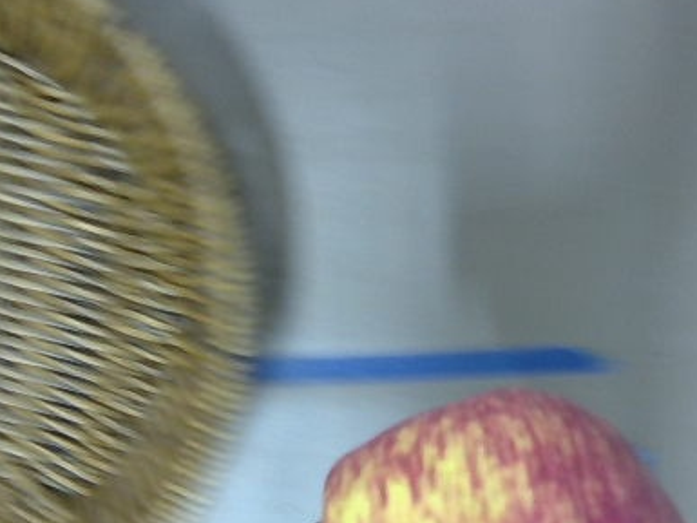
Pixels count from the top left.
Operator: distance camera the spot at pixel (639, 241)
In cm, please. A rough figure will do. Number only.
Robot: 26
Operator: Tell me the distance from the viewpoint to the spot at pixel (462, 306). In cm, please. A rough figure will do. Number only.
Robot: 27
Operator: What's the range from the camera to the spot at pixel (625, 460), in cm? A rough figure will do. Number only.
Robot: 12
